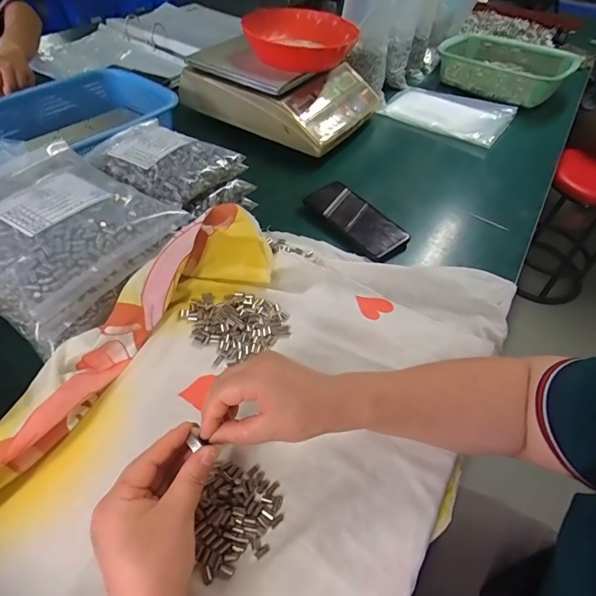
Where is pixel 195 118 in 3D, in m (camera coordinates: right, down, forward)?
(-0.205, -0.360, 0.786)

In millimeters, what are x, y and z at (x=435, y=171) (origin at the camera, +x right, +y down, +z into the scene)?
(278, -256, 791)

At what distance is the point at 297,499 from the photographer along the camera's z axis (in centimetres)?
34.0

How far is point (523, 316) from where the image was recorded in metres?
1.911

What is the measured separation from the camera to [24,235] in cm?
37.6

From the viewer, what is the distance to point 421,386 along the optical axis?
344mm

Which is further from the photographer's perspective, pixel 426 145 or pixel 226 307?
pixel 426 145

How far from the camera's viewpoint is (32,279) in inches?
13.99

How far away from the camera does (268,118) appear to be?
2.257 feet

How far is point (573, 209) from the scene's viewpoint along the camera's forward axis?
157.9 cm

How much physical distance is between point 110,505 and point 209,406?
0.087m

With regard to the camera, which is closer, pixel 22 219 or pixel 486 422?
pixel 486 422

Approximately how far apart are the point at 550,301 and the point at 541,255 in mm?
255

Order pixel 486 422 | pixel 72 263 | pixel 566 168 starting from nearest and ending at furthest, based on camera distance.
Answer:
1. pixel 486 422
2. pixel 72 263
3. pixel 566 168

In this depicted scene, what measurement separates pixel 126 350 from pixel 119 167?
0.235 meters

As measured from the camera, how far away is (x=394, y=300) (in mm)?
493

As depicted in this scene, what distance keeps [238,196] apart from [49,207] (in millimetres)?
247

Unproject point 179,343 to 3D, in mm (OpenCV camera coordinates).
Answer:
(-134, 52, 441)

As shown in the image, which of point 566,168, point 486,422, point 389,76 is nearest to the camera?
point 486,422

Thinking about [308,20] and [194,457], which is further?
[308,20]

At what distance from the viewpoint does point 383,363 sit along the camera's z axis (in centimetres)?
43.2

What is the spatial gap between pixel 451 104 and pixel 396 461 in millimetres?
782

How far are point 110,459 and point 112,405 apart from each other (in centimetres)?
5.1
